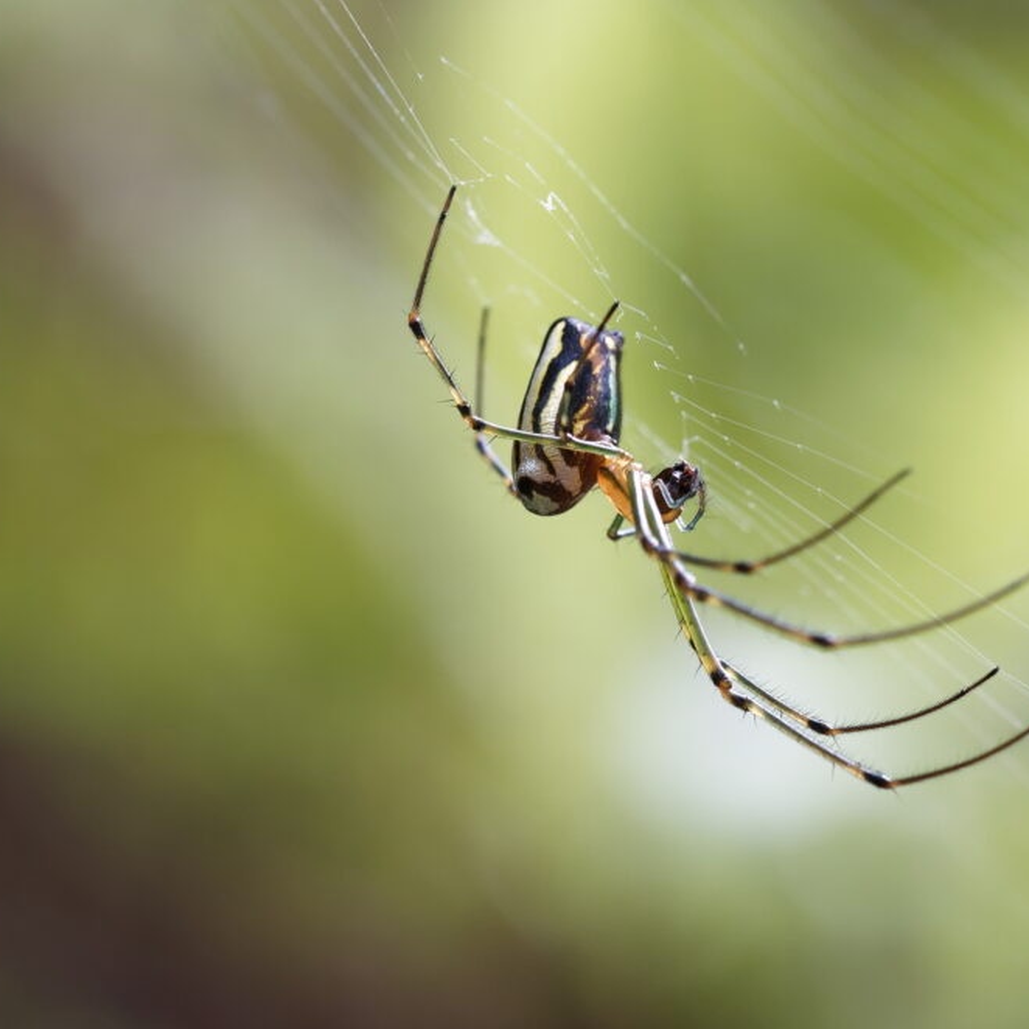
The distance between the lens and the spider seen at x=661, y=499 is 49 millimeters.
